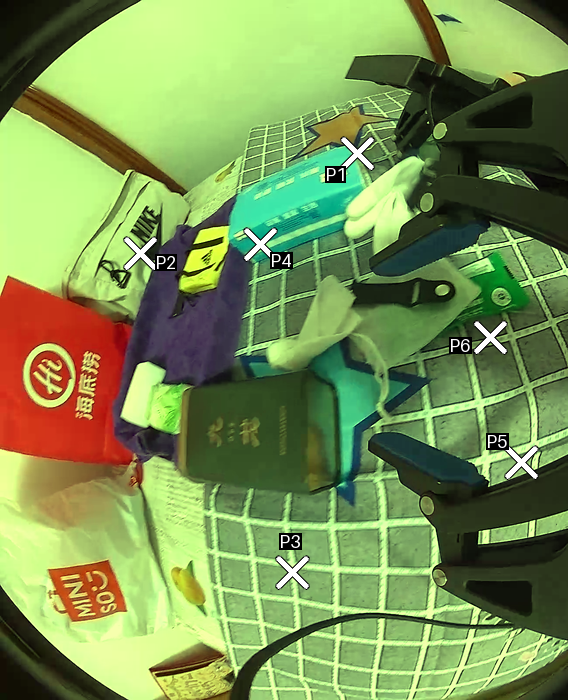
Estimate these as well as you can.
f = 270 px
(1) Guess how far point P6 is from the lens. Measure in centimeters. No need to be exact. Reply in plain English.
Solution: Point P6 is at a depth of 17 cm.
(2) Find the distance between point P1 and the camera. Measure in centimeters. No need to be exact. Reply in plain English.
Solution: Judging by eye, point P1 is 28 cm from the camera.
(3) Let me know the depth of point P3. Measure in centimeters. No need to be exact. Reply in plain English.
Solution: From the lens, point P3 is about 18 cm away.
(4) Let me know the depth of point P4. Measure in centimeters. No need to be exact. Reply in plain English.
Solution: In camera coordinates, point P4 has a depth of 28 cm.
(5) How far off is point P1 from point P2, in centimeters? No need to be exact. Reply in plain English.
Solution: Going straight from point P2 to point P1 covers 38 cm.
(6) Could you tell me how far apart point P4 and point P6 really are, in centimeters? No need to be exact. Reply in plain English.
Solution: Between point P4 and point P6, the distance is 25 cm.
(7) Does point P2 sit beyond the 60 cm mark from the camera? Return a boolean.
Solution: false
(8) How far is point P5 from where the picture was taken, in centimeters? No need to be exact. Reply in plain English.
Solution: Seen from the camera, point P5 lies at a depth of 13 cm.
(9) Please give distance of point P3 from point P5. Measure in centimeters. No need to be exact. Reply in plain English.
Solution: Taking depth into account, point P3 and point P5 are 20 cm apart.
